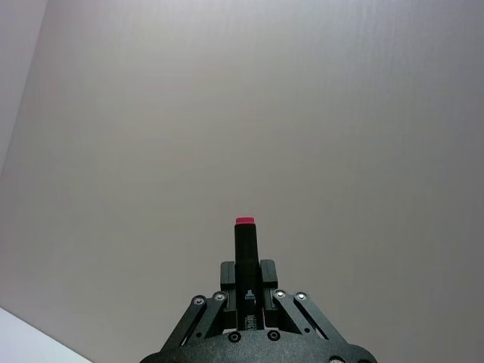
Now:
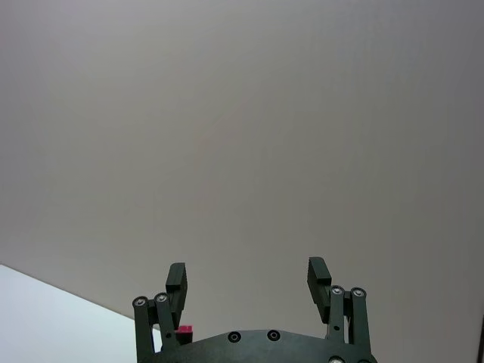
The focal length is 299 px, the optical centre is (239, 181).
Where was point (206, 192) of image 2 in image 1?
[232, 251]
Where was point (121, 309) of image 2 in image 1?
out of view
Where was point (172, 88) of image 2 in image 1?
[209, 146]
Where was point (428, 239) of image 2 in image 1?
[474, 328]
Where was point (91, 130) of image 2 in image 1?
[122, 177]
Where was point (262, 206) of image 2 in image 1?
[290, 271]
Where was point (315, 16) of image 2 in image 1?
[355, 96]
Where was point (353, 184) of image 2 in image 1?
[389, 258]
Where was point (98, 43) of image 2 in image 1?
[144, 99]
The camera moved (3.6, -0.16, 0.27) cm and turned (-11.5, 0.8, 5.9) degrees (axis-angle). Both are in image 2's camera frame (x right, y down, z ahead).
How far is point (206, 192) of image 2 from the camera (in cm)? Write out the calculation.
In image 1: (232, 251)
Lens distortion: small
Without the rotation = (232, 251) rotated by (11.5, -0.8, -5.9) degrees = (232, 190)
Disparity in x = 232 - 206 = 26 px
Pixels from centre = 232 - 239 = -7 px
Depth = (focal length * move right - pixels from centre * move ahead) / disparity = (299 * 3.6 - (-7) * 0.27) / 26 = (1076.4 - (-1.89)) / 26 = 1078.29 / 26 = 41.5 cm
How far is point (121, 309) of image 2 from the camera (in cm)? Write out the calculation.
In image 1: out of view, so can't triangulate
Estimated depth ~ 49.3 cm
